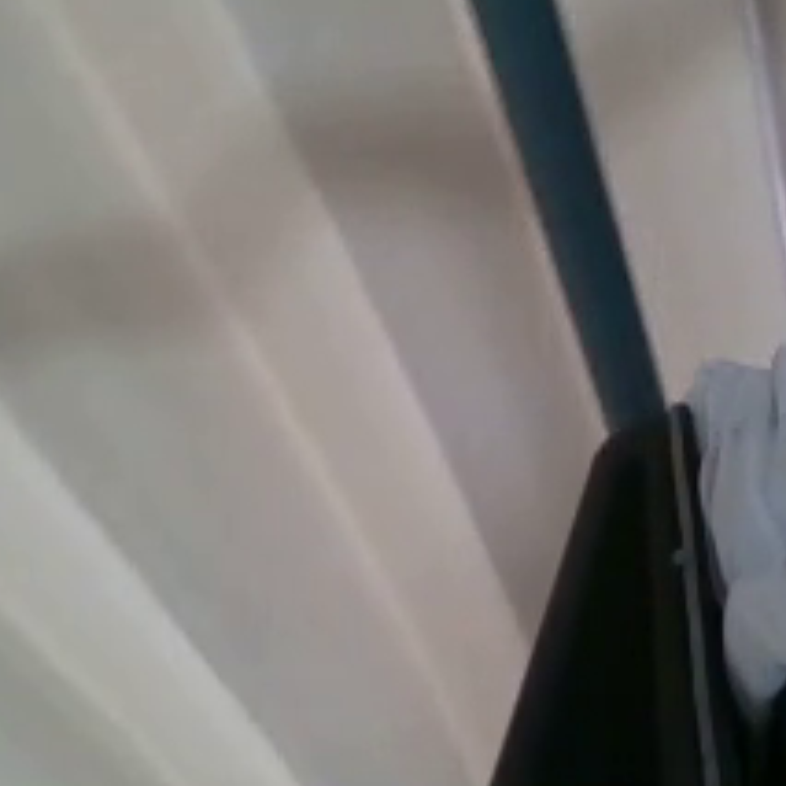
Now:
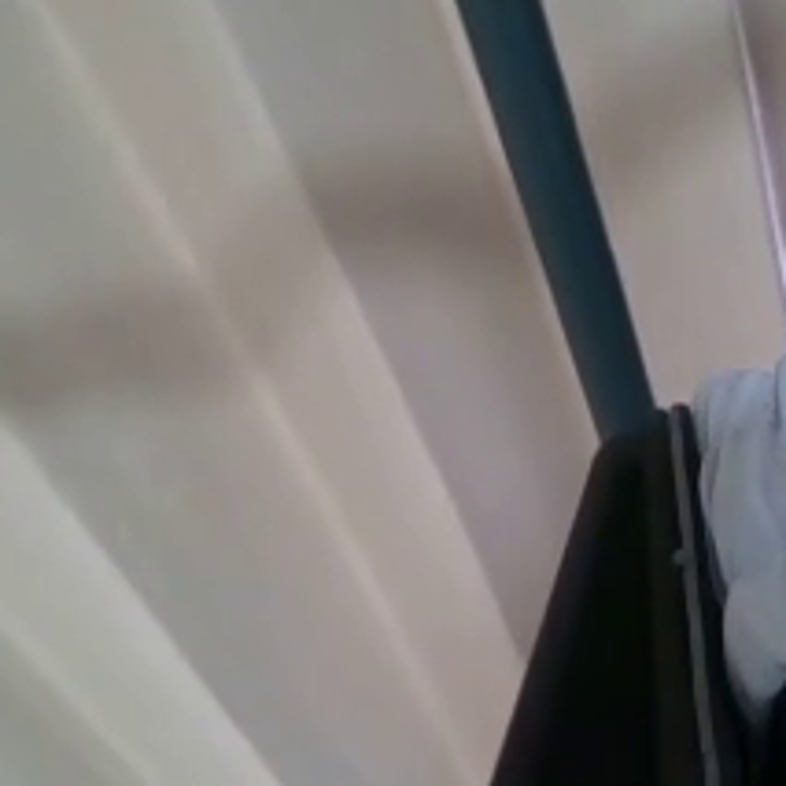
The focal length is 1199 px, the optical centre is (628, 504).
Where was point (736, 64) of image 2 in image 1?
out of view
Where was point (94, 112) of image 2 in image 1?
[59, 40]
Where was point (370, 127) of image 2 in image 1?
[353, 58]
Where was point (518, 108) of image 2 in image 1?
[516, 32]
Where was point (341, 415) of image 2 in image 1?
[324, 361]
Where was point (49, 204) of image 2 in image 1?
[15, 139]
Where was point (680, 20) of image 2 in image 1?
out of view
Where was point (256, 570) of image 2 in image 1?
[239, 521]
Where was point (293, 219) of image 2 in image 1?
[272, 156]
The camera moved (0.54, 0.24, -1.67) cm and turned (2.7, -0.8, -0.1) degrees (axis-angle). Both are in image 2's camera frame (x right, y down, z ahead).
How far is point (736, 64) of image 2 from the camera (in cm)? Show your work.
In image 1: out of view, so can't triangulate
Estimated depth ~ 54.9 cm
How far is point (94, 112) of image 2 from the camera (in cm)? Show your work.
In image 1: (59, 40)
Lens distortion: small
Without the rotation = (59, 40) rotated by (-2.7, 0.8, 0.1) degrees = (89, 106)
Shift in y = 106 - 112 = -6 px, too small to triangulate
Estimated depth ~ 49.0 cm
